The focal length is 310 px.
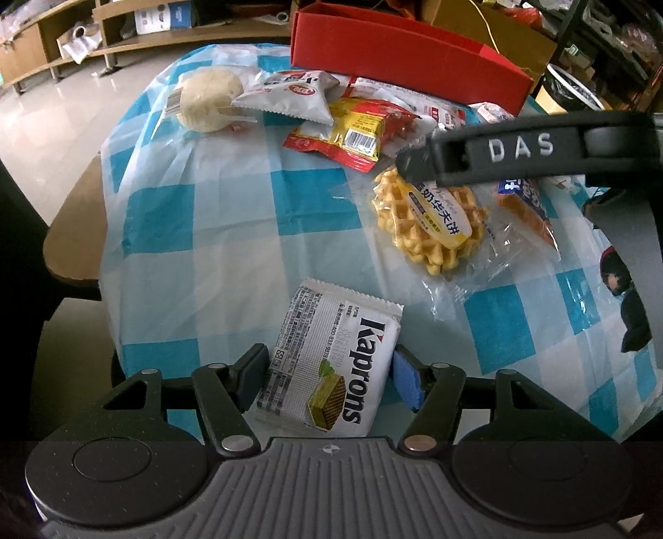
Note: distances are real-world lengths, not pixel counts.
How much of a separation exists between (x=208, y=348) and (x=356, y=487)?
0.430 feet

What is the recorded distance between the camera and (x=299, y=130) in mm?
225

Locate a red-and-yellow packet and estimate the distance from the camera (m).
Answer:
(356,133), 0.207 m

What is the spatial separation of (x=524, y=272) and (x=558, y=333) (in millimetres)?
58

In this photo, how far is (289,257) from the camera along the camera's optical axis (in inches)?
7.33

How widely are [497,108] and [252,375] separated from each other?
0.357 metres

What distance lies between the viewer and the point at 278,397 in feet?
0.432

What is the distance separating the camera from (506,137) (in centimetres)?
8.6

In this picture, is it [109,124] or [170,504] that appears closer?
[170,504]

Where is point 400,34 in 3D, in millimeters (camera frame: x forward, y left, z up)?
(245, -73, 260)

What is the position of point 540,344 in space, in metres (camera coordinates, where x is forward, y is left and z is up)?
(0.189, -0.155, -0.048)

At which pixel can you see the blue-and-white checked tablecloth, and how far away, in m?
[216, 232], 0.186 m

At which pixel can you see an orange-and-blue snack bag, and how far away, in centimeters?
(526, 212), 20.3 centimeters

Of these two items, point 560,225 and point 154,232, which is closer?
point 154,232

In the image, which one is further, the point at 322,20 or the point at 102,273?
the point at 322,20

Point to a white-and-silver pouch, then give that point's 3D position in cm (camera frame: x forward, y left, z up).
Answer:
[294,98], at (20.2, 2.7, 13.6)

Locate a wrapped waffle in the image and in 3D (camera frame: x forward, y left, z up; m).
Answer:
[431, 226], at (0.180, -0.061, 0.033)

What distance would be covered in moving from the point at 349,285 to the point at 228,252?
0.076 metres

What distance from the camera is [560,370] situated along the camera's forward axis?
18.2 centimetres

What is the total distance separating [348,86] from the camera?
0.285 m

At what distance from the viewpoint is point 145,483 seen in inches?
1.63

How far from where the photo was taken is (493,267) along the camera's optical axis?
0.680 feet

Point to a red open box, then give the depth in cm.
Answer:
(398,54), 26.7 cm
